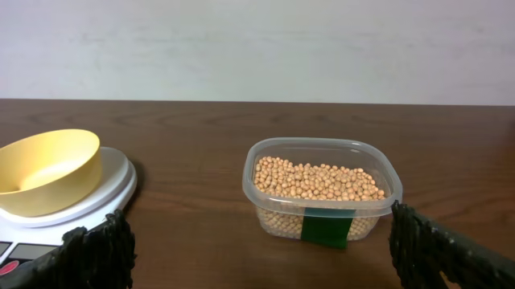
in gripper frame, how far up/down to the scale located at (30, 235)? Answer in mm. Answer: down by 129
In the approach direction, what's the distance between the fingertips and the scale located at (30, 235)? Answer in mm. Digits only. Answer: 132
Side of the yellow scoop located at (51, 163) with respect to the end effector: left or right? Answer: left
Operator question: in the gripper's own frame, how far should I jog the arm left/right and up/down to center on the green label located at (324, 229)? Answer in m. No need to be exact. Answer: right by 0.07, down by 0.12
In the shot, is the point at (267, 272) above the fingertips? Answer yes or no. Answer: no
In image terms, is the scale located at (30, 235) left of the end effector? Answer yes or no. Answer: yes
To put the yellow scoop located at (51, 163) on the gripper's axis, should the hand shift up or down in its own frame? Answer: down
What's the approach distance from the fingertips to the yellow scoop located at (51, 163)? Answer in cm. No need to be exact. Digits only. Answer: 21
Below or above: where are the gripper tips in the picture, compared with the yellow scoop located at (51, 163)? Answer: below
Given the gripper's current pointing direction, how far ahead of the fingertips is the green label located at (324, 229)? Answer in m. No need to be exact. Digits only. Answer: 0.13
